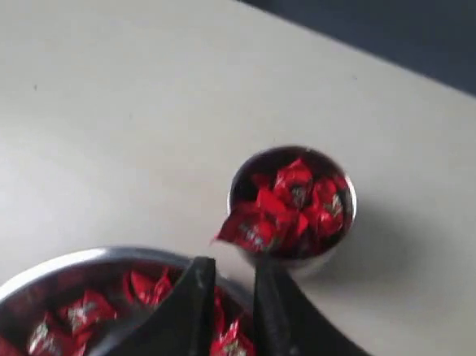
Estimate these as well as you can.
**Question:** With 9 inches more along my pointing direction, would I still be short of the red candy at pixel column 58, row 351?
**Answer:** Nope.

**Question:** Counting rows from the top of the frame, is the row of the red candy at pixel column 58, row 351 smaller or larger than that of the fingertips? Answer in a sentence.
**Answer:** The row number is larger for the red candy at pixel column 58, row 351.

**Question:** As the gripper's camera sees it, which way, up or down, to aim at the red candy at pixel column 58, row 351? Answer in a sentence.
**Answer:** Shift down.

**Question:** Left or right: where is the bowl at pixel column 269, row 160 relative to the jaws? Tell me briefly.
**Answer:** Right, no doubt.

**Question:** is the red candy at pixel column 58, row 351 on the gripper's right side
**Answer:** Nope.

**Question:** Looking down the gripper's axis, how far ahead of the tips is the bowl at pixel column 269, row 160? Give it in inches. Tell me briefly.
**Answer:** Something like 4.2 inches.

